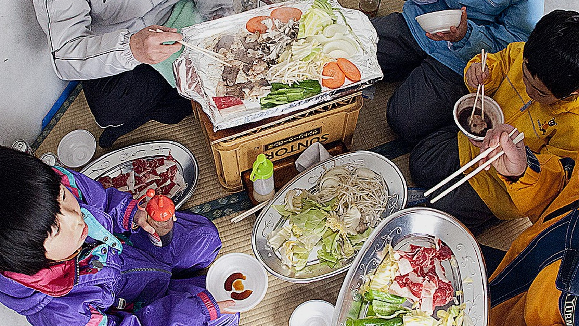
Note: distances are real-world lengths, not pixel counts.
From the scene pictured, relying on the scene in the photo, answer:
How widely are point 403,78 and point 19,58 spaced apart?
6.36 feet

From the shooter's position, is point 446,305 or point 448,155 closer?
point 446,305

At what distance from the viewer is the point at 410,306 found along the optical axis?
2.30 meters

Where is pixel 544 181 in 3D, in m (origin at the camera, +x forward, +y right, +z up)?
(2.42, 0.97, -0.07)

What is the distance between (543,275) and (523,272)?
0.18m

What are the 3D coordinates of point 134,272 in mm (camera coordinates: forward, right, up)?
(2461, -609, -424)

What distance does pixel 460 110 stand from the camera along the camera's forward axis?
2.56 metres

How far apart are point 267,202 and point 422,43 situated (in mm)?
1081

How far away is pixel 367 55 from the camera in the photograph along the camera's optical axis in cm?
249

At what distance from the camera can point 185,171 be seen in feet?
9.73

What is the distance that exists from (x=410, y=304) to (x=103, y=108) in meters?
1.62

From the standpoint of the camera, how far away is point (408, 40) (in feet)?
10.3

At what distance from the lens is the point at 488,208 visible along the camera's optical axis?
2.75 metres

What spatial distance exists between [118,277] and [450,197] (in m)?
1.45

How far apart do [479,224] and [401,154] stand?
51 cm

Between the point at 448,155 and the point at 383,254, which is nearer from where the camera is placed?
the point at 383,254

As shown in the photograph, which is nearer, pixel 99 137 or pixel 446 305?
pixel 446 305

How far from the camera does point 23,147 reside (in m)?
2.74

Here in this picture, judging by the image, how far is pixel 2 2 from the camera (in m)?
2.55

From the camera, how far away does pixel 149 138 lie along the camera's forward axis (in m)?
3.11

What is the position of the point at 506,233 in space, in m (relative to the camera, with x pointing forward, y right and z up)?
(2.96, 1.00, -0.32)
